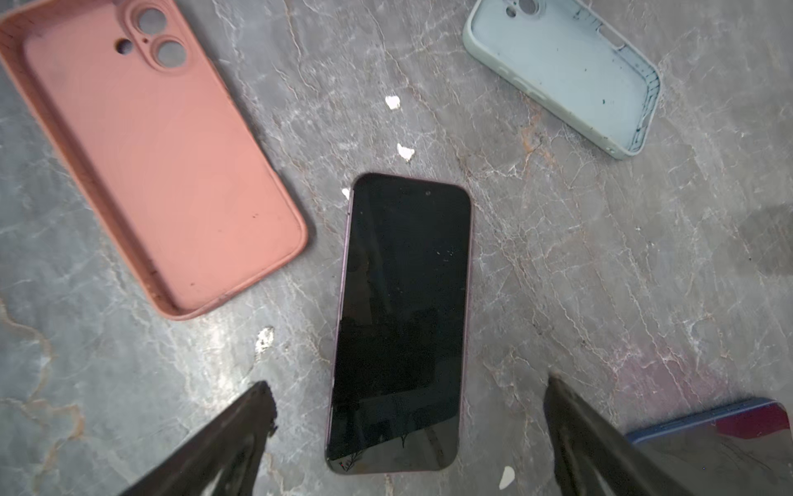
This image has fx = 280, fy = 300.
x, y, z in inches of the phone relative to the camera (x forward, y left, z up)? (6.2, 0.2, -1.7)
